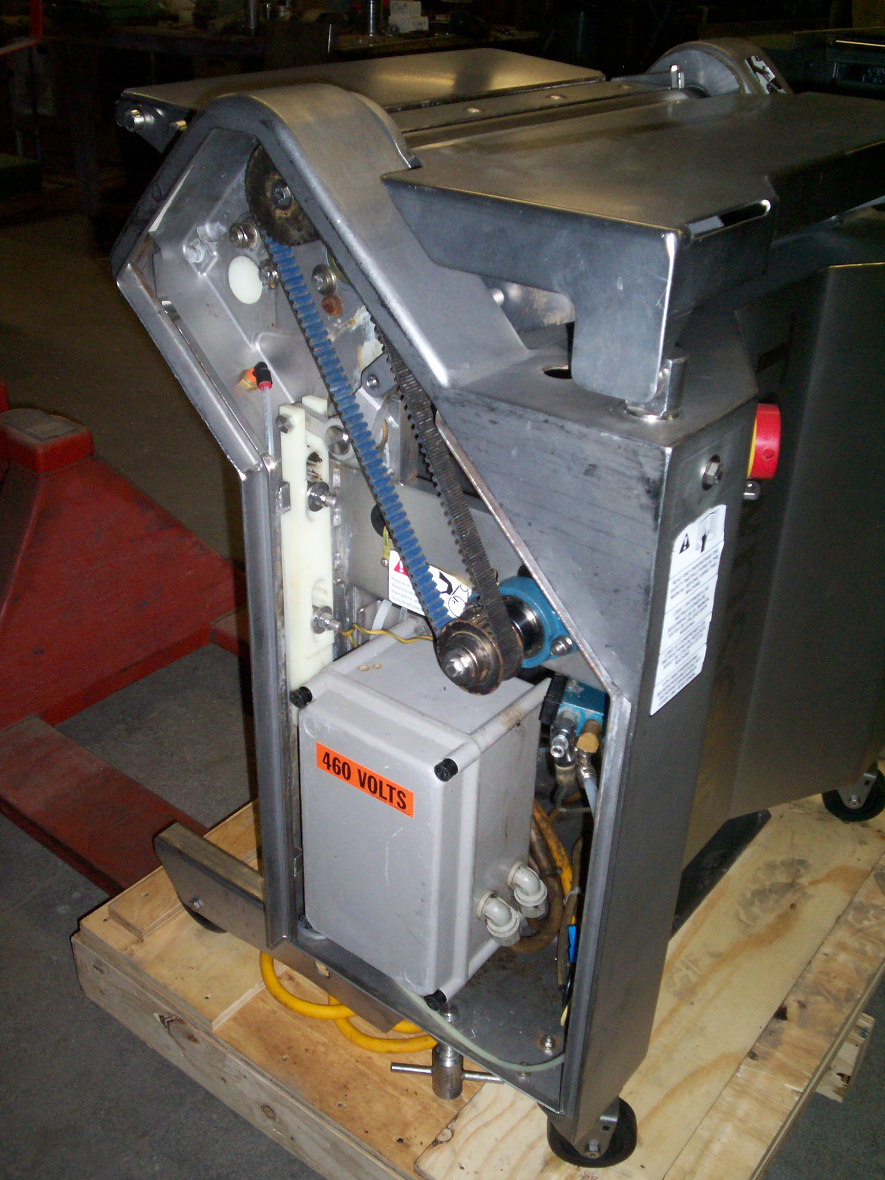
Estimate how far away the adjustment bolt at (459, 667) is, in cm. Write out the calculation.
Endpoints: (458, 645), (458, 684)
True size ≈ 3.2 cm
Size in the image = 684 - 645 = 39 px
Focal length ≈ 1230 px
Distance = focal length · true size / size in the image = 1230 · 3.2 / 39 = 100.9 cm
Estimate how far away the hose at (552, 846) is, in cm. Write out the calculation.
Endpoints: (534, 798), (570, 888)
True size ≈ 9.5 cm
Size in the image = √((570 - 534)² + (888 - 798)²) = 97 px
Distance = focal length · true size / size in the image = 1230 · 9.5 / 97 = 120.5 cm
